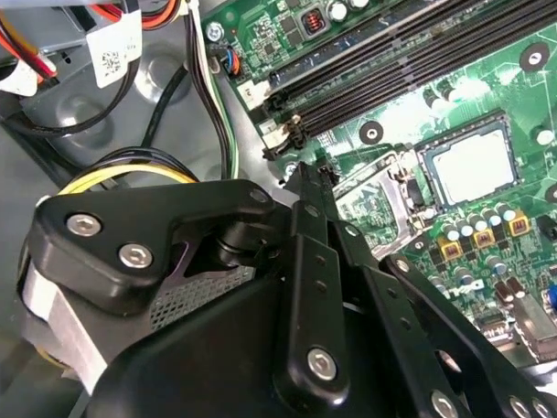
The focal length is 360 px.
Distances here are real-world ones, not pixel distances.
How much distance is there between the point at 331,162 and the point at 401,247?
0.060m

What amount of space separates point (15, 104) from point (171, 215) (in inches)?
3.16

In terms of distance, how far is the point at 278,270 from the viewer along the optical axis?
0.096 meters

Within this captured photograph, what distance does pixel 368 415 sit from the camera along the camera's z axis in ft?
0.213

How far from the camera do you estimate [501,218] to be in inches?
7.51

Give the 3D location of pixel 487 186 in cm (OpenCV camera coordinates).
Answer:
(10.7, -1.2, 18.2)

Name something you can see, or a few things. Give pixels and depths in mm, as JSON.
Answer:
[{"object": "cpu", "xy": [470, 167], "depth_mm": 176}]

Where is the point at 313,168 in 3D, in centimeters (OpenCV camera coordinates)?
(1.6, -1.8, 16.4)

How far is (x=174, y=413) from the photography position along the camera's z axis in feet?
0.167

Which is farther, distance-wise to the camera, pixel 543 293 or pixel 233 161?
pixel 543 293

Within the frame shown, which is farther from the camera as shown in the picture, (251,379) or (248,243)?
(248,243)

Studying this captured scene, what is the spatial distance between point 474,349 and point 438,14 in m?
0.128

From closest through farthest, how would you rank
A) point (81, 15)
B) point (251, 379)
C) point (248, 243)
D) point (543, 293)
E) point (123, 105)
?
1. point (251, 379)
2. point (248, 243)
3. point (81, 15)
4. point (123, 105)
5. point (543, 293)

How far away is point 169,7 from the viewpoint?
133 mm

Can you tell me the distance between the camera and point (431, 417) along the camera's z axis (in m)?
0.061

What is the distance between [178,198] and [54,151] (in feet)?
0.483

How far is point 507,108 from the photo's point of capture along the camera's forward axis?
0.168 m

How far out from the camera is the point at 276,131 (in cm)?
15.9
